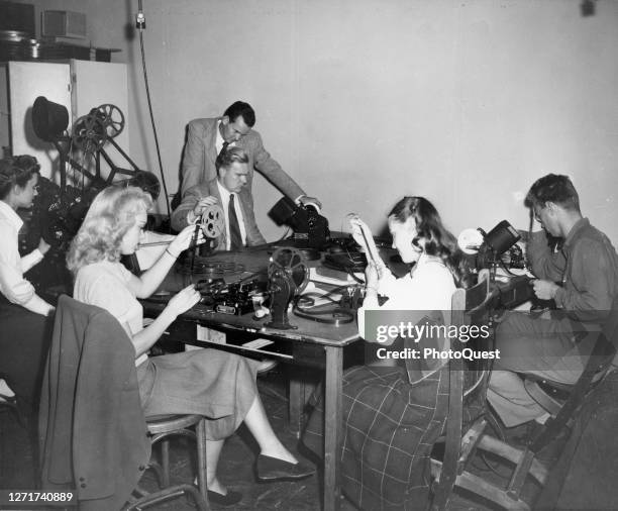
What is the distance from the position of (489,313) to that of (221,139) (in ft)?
10.2

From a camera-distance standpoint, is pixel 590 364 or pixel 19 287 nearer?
pixel 590 364

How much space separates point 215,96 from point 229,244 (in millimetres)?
1865

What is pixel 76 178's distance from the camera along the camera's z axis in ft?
17.7

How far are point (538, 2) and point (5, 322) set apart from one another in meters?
3.61

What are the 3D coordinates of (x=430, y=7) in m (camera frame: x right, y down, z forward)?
(0.84, -1.72, 4.46)

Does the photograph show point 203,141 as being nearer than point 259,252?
No

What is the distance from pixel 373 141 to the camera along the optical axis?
488 centimetres

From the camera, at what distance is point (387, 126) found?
4797mm

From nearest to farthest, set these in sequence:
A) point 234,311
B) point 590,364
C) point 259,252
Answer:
1. point 590,364
2. point 234,311
3. point 259,252

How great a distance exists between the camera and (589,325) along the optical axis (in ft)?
9.28

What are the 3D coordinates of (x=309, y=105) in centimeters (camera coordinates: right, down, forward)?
(0, -118, 508)

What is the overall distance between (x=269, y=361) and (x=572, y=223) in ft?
5.23

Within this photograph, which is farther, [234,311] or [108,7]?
[108,7]

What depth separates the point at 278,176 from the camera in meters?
5.09

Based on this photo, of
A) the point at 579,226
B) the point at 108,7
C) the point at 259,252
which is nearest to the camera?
the point at 579,226

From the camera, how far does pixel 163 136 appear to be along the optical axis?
591 centimetres

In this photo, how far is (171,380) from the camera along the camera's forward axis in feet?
7.83

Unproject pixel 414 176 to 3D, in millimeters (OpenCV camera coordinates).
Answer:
(780, -586, 4758)

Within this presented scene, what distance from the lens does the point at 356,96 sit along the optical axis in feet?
16.0

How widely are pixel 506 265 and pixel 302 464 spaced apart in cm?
160

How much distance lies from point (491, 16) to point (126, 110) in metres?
3.34

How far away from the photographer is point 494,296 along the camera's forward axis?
87.1 inches
